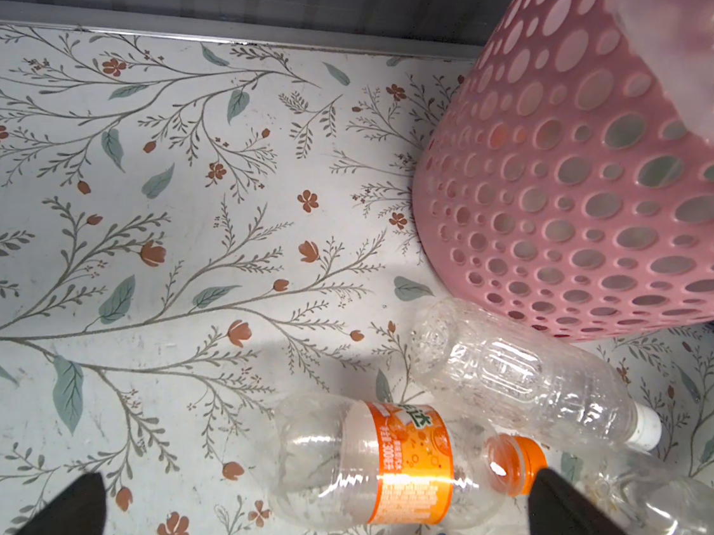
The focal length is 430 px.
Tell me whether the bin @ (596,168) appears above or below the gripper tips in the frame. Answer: Above
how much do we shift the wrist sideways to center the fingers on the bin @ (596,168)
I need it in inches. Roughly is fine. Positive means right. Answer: +5
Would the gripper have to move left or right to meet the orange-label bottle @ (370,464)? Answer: right
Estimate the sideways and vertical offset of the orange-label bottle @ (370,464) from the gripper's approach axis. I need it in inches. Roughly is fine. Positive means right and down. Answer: +1, +4
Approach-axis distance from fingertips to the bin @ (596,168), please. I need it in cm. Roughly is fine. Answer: 12
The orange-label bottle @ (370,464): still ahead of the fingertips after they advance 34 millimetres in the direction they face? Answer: Yes
